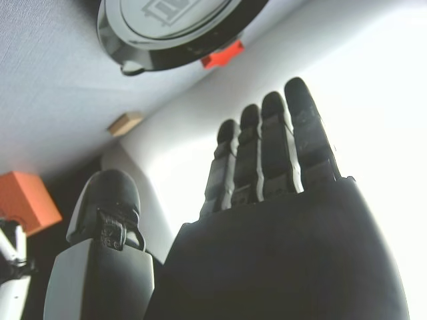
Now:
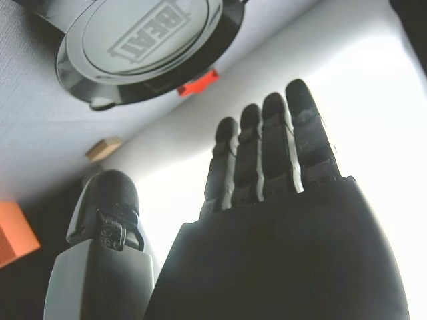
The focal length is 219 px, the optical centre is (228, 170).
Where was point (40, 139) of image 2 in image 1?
[68, 106]
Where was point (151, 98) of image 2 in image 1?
[178, 66]
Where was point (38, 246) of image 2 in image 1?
[60, 218]
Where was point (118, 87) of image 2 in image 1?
[149, 51]
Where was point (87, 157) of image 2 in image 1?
[108, 131]
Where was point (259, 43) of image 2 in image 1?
[287, 13]
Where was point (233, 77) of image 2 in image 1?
[257, 51]
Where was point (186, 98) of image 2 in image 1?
[209, 71]
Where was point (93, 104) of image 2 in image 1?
[124, 67]
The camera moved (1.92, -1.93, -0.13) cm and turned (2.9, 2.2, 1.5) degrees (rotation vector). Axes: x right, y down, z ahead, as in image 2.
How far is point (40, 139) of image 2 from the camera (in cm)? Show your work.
Same point in image 1: (68, 106)
Lens distortion: small
Corrected for the turn = (68, 106) rotated by (-2.9, -2.2, -1.5) degrees = (55, 121)
Parallax in y = 121 − 139 = -18 px
Pixels from centre = 121 − 170 = -49 px
Depth = (focal length × move down − pixels from centre × move ahead) ÷ parallax = (219 × (-1.93) − (-49) × (-0.13)) ÷ (-18) = (-422.67 − 6.37) ÷ (-18) = -429.04 ÷ (-18) = 23.8 cm
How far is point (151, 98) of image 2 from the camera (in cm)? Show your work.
Same point in image 1: (178, 66)
Lens distortion: small
Corrected for the turn = (178, 66) rotated by (-2.9, -2.2, -1.5) degrees = (168, 80)
Parallax in y = 80 − 98 = -18 px
Pixels from centre = 80 − 170 = -90 px
Depth = (focal length × move down − pixels from centre × move ahead) ÷ parallax = (219 × (-1.93) − (-90) × (-0.13)) ÷ (-18) = (-422.67 − 11.7) ÷ (-18) = -434.37 ÷ (-18) = 24.1 cm
